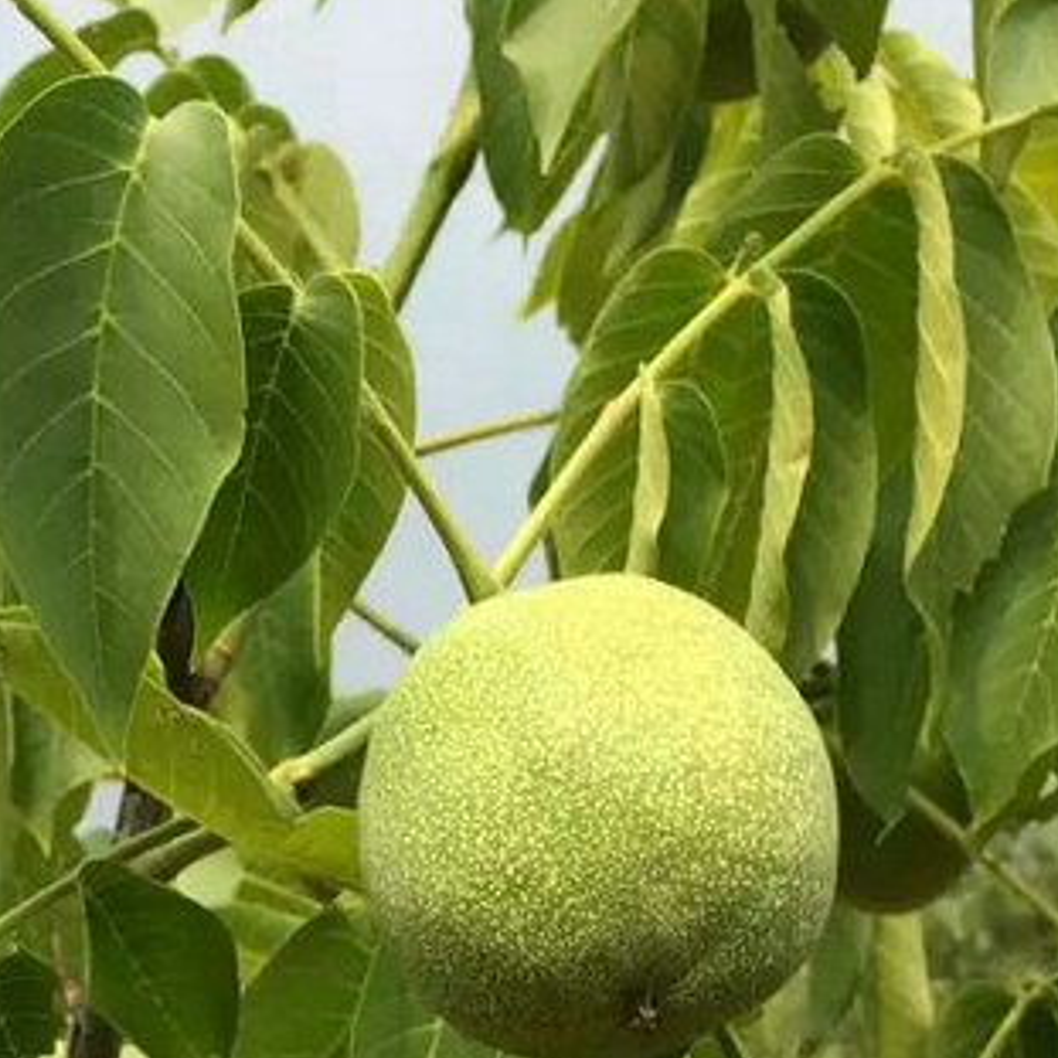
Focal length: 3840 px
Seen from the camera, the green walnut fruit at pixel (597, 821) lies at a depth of 0.43 metres.
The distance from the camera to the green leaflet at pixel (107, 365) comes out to 0.41 metres.
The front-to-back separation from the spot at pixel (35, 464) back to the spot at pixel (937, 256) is 0.07 metres.
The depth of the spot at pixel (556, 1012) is 0.43 metres.
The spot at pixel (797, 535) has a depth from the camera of 0.49 metres.
